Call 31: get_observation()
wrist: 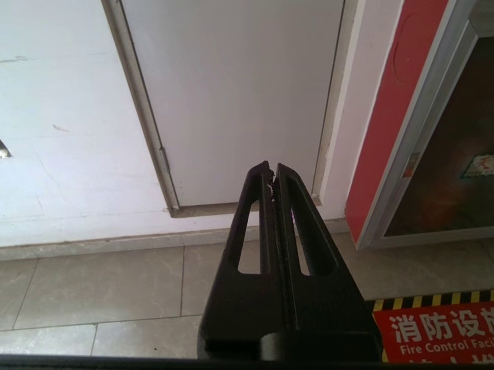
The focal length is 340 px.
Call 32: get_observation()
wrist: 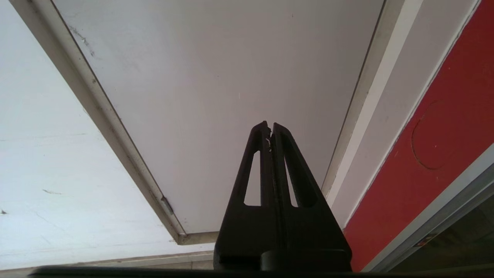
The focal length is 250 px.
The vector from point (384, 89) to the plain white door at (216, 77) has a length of 329 millimetres.
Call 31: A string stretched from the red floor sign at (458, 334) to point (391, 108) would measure 819 millimetres.
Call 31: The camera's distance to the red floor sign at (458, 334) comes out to 1117 millimetres.
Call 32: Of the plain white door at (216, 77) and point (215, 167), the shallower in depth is the plain white door at (216, 77).
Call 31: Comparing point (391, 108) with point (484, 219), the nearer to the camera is point (391, 108).
